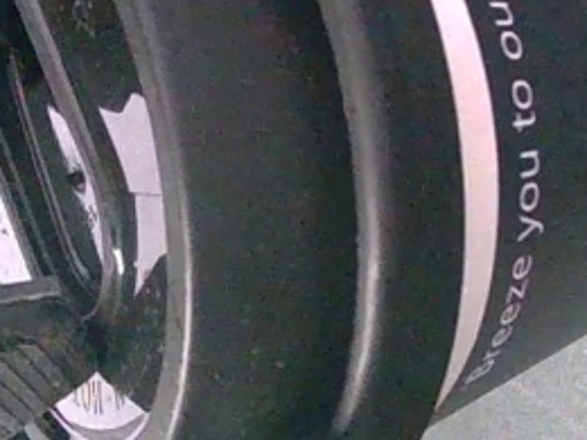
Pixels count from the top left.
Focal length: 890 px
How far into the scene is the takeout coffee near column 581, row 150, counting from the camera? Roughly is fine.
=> 9 cm
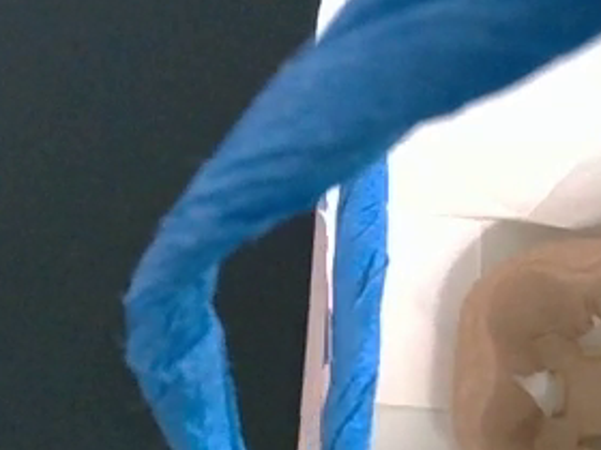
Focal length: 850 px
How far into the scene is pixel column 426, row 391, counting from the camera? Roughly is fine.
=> 36 cm
